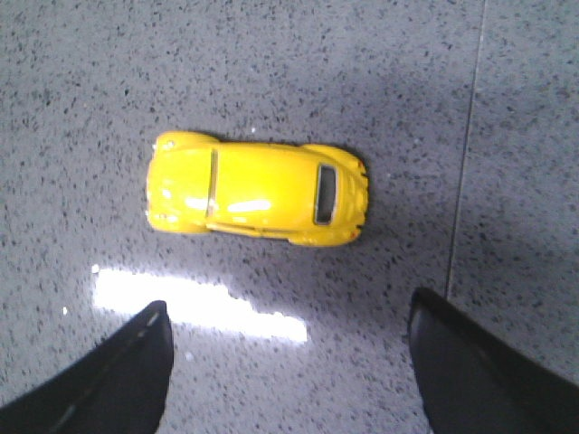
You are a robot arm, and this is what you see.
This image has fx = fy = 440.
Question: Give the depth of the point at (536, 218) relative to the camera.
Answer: 8.6 inches

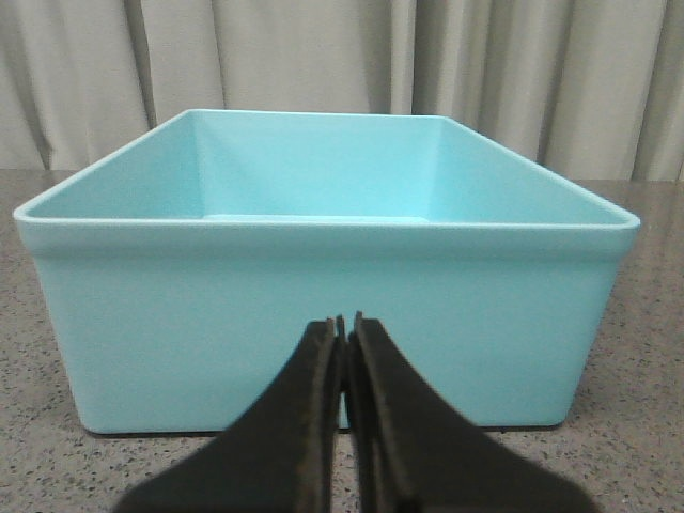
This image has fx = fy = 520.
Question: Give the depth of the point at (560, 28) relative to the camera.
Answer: 26.2 inches

